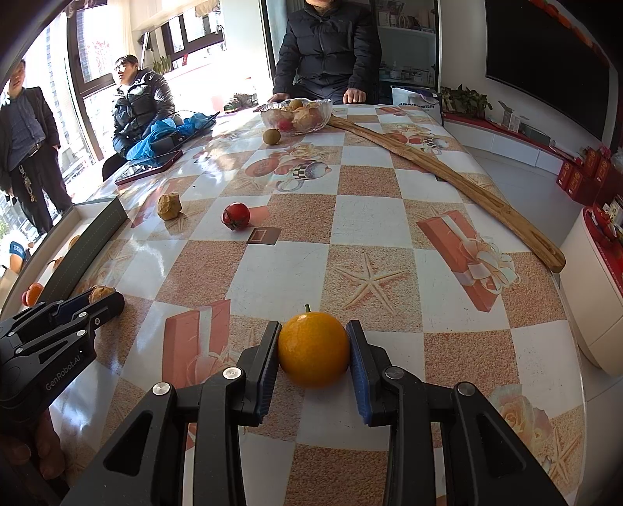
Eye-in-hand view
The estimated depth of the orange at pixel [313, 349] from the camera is 9.3 cm.
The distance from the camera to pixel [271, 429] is 9.6 cm.
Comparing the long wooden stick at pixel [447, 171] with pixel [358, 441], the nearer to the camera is pixel [358, 441].
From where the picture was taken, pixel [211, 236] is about 19.6 cm away.
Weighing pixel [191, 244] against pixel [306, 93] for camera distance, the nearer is pixel [191, 244].
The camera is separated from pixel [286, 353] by 9.6 cm.
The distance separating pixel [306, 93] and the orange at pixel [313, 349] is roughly 127.7 cm.
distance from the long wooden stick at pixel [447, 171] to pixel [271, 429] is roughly 27.5 cm
